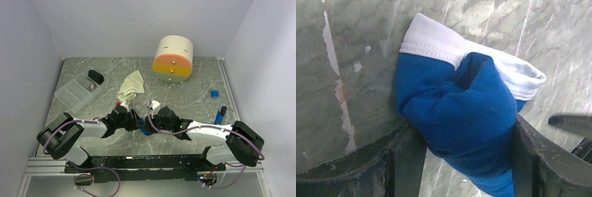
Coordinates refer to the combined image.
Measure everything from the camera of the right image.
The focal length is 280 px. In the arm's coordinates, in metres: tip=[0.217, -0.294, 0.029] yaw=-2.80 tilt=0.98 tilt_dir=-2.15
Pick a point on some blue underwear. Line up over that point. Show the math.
Blue underwear: pixel (457, 98)
Where the gripper would land: (441, 105)
Error right in the image ≈ -0.026 m (measured parallel to the ground, though from here the point appears right of the landing spot)
Error up in the image ≈ 0.024 m
Image right, in the arm's axes = (cos(yaw), sin(yaw)) = (cos(-2.80), sin(-2.80)) = (-0.942, -0.335)
Image up, in the arm's axes = (-sin(yaw), cos(yaw)) = (0.335, -0.942)
Move = error right × image right + error up × image up = -0.026 × (-0.942, -0.335) + 0.024 × (0.335, -0.942) = (0.033, -0.014) m
Goal = tip + move = (0.217, -0.294) + (0.033, -0.014) = (0.250, -0.308) m
Length of the move = √(0.033² + (-0.014)²) = 0.036 m
Lined up already (within 0.02 m)? 0.036 ≥ 0.02, so no
